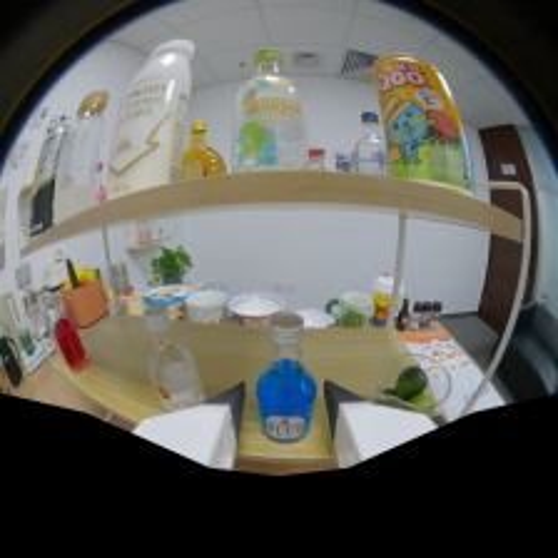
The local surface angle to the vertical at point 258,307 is 88°.
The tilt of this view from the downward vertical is 72°.
